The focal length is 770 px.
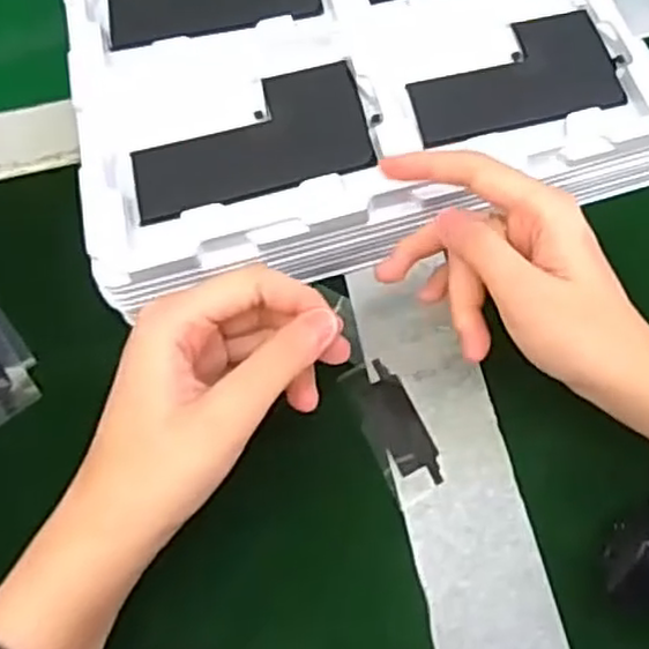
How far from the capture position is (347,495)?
0.355 metres

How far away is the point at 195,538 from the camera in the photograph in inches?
13.88

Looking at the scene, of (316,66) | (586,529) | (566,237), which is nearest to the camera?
(566,237)

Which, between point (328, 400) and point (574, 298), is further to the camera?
point (328, 400)

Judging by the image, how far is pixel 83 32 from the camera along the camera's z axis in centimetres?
38.9

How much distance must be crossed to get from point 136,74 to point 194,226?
0.093 metres

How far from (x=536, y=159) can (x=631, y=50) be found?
0.283 ft

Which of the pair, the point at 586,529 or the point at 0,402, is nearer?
the point at 586,529

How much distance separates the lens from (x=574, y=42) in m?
0.368

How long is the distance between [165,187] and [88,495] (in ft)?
0.435

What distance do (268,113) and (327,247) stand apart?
7.4cm

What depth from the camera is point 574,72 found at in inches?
14.25

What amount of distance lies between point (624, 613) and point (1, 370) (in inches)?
11.26

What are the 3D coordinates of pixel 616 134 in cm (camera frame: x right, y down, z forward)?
(13.9, -9.0, 34.2)

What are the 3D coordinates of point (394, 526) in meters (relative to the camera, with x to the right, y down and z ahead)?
(0.032, 0.080, 0.348)

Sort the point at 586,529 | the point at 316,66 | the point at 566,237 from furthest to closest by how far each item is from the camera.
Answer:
the point at 316,66, the point at 586,529, the point at 566,237

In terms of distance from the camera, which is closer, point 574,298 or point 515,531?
point 574,298

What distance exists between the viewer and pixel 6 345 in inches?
15.58

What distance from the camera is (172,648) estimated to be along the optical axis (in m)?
0.334

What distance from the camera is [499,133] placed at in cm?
35.2

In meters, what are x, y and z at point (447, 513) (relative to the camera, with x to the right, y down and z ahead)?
(0.055, 0.077, 0.346)

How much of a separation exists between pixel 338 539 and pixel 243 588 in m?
0.040

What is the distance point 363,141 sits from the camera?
0.359m
